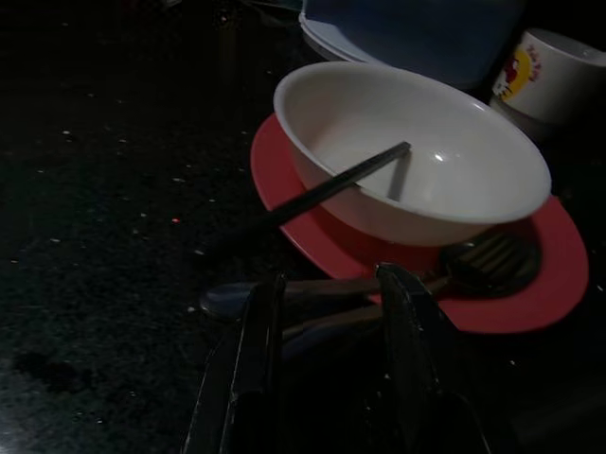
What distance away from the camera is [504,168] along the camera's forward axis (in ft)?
0.747

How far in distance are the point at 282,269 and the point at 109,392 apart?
8.5cm

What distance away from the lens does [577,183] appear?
329mm

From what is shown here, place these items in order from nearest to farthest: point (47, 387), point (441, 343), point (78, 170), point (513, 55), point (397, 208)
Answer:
point (441, 343) → point (47, 387) → point (397, 208) → point (78, 170) → point (513, 55)

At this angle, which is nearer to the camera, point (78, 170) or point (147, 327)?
point (147, 327)

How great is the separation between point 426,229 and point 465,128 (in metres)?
0.125

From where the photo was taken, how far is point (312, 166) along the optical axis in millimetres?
176

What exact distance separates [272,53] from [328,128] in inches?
7.06

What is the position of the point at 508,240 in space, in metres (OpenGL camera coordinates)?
(0.115, -0.013, -0.211)

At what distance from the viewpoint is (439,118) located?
0.267 m

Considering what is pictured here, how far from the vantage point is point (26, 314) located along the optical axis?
13.7 cm

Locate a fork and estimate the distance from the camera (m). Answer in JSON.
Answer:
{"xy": [492, 259], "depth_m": 0.197}

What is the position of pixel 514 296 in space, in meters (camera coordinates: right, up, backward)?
(0.106, -0.039, -0.189)

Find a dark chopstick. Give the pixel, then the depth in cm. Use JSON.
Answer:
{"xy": [326, 190], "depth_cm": 15.7}

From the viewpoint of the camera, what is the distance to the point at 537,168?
21.0 cm

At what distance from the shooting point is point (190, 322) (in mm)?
150

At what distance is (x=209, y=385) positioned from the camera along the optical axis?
0.224 ft

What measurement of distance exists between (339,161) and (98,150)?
142mm

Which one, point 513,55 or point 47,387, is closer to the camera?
point 47,387
